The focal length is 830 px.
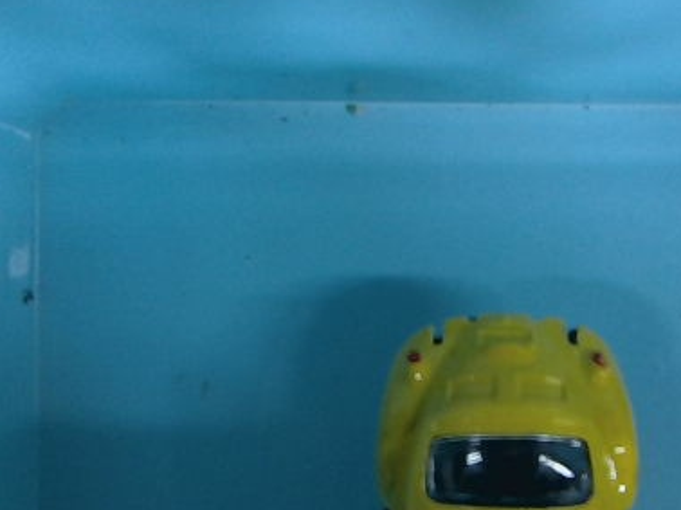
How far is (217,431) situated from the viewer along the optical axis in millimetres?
204

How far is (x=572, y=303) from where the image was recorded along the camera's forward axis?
0.190 m

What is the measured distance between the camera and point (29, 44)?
0.496 ft

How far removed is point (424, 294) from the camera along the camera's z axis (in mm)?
194

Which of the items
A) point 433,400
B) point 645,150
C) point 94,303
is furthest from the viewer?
point 94,303

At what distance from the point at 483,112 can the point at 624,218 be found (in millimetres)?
41

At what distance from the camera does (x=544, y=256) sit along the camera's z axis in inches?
7.46

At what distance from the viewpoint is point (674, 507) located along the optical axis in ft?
0.623

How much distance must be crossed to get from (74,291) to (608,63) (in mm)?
133

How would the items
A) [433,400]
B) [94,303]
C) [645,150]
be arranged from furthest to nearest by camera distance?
[94,303] > [645,150] > [433,400]

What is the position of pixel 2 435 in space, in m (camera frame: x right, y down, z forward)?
(-0.076, 0.041, 0.202)

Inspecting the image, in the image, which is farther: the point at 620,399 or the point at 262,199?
the point at 262,199

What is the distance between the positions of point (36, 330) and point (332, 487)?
0.080 m

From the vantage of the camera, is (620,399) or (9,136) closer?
(620,399)

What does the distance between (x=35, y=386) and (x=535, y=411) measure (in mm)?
131

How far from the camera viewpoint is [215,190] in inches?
7.85

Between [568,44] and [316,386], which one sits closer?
[568,44]

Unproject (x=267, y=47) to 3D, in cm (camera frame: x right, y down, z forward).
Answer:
(-1.3, -3.7, 14.9)

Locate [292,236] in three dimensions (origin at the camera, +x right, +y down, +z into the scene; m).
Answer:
(-0.011, -0.004, 0.198)

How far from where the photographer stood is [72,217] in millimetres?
205

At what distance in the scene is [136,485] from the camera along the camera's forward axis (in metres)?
0.208

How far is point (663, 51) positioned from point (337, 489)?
0.123m

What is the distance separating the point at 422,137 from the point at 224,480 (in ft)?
0.307
